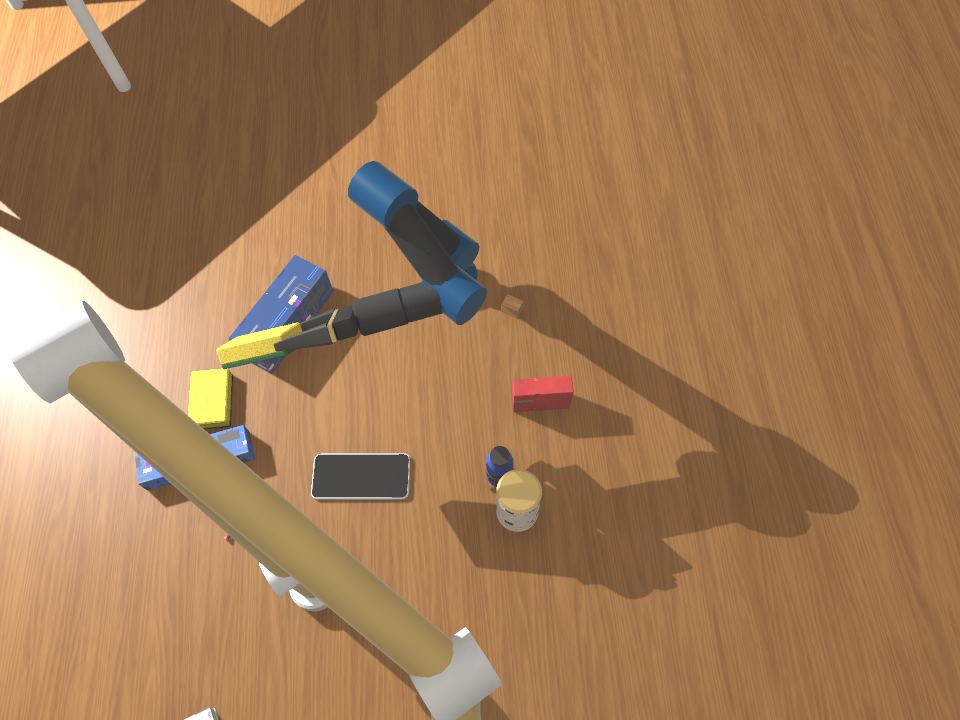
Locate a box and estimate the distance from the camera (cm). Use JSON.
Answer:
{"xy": [542, 393], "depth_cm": 124.8}

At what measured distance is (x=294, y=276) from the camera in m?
1.35

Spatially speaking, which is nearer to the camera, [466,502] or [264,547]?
[264,547]

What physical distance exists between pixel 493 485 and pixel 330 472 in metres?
0.26

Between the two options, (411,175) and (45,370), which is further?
(411,175)

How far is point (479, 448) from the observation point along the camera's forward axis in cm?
128.5

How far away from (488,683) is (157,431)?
31.6 cm

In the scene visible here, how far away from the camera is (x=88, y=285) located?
143.3 cm

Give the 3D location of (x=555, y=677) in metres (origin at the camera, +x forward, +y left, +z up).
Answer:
(1.135, -0.109, -0.460)

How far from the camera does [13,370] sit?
136.2 centimetres

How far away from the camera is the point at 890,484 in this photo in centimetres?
124.6

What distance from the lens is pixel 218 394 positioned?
1305 millimetres

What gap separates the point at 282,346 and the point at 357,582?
19.76 inches

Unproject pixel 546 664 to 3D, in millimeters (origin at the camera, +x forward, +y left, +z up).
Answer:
(1142, -97, -444)

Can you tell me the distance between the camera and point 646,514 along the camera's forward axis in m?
1.23

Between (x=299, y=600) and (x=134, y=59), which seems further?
(x=134, y=59)

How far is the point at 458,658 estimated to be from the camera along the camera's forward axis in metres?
0.61

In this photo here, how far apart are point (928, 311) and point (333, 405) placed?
1051mm
